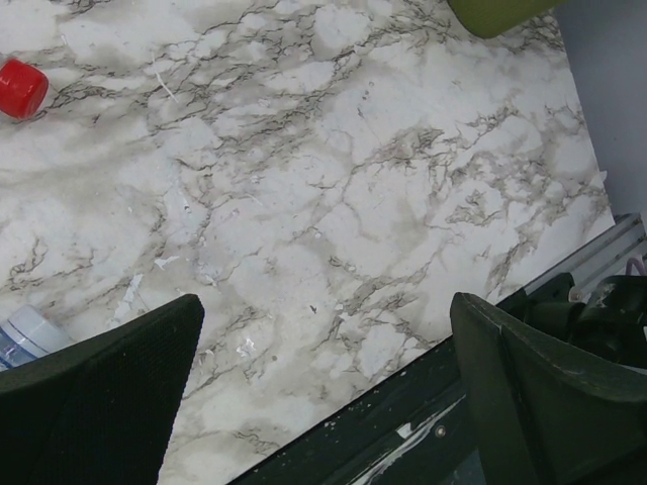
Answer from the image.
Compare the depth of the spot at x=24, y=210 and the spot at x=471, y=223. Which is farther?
spot at x=471, y=223

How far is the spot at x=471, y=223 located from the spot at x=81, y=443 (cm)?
46.3

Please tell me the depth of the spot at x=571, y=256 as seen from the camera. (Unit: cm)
57.7

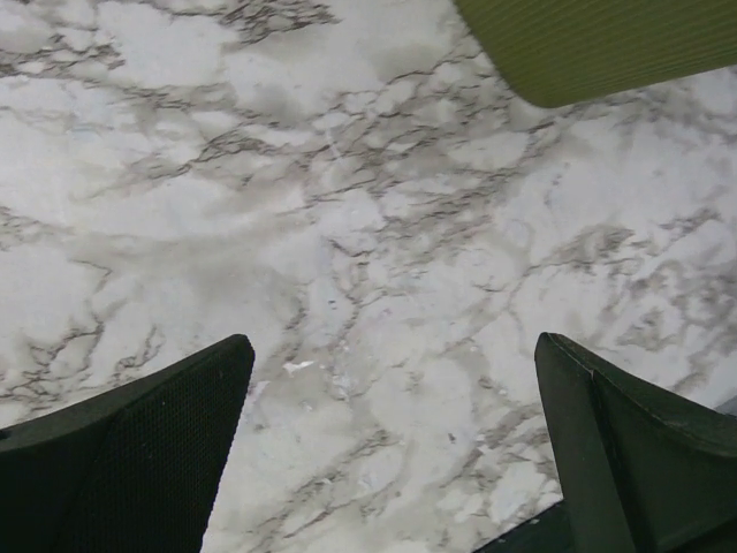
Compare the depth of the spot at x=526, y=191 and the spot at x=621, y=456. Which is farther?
spot at x=526, y=191

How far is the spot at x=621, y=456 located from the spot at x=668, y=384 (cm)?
45.5

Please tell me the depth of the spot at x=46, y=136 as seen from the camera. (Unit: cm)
24.8

